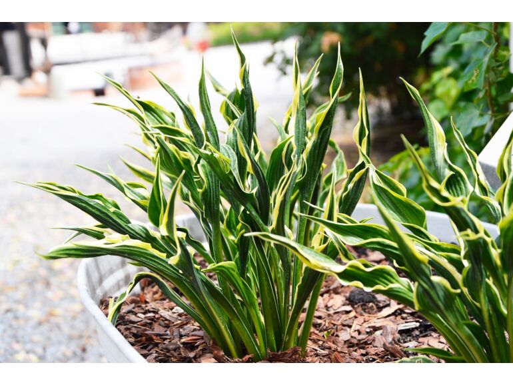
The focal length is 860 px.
**Question:** Need to know how much deeper pixel x=211, y=316 is than the variegated hosta leaf at x=349, y=270. Use meters.
**Answer:** about 0.148m

**Question:** Report the point-to-point distance between the white planter at x=121, y=274 and the variegated hosta leaf at x=349, y=270. Use meters.
**Answer:** about 0.407m

**Question:** Where along the depth axis is the green foliage clump at x=229, y=211, counting from the camera (meters)?
**Answer:** about 0.977m

**Question:** How far from the camera would you say the white planter is (meters)?
**Answer:** about 1.089m

